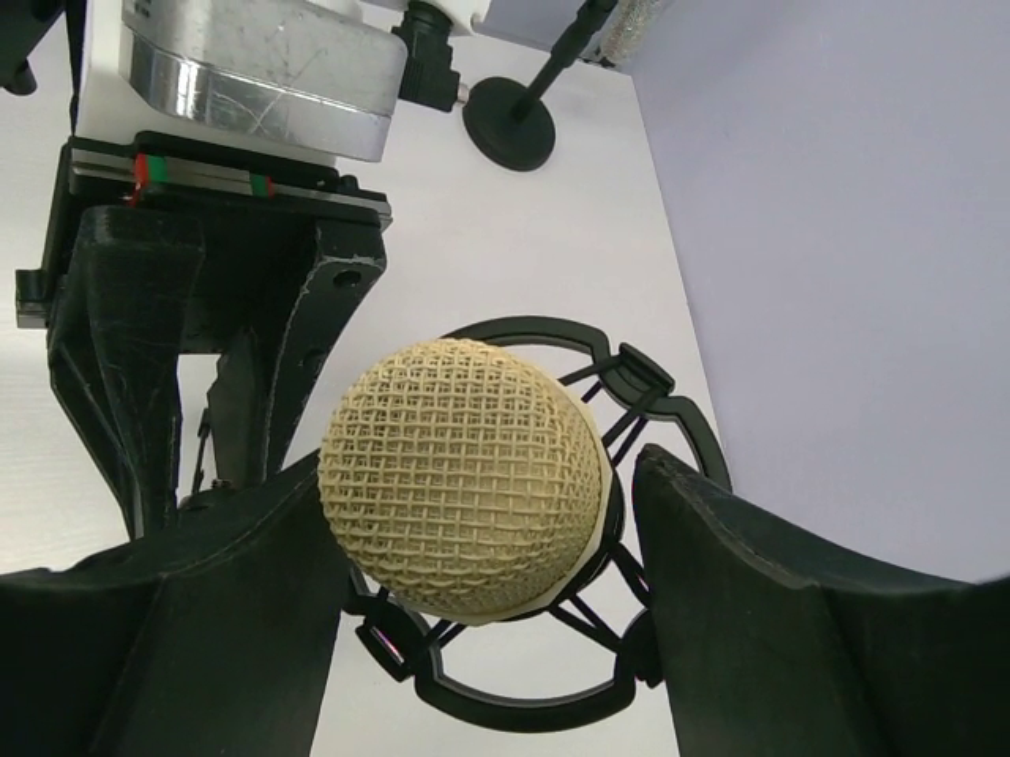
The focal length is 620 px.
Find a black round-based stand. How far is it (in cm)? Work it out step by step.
Position in the image: (516, 142)
Edge pixels: (473, 88), (545, 161)
Size in pixels = √((545 - 473)² + (161 - 88)²) = 103 px
True size ≈ 10.6 cm
Depth = focal length × true size / size in pixels = 620 × 10.6 / 103 = 63.8 cm
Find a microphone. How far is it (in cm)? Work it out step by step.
Position in the image: (467, 473)
Edge pixels: (354, 386), (576, 573)
Size in pixels = √((576 - 354)² + (573 - 386)²) = 290 px
True size ≈ 5.0 cm
Depth = focal length × true size / size in pixels = 620 × 5.0 / 290 = 10.7 cm
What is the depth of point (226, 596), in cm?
7.8
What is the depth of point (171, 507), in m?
0.178
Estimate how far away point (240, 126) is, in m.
0.107
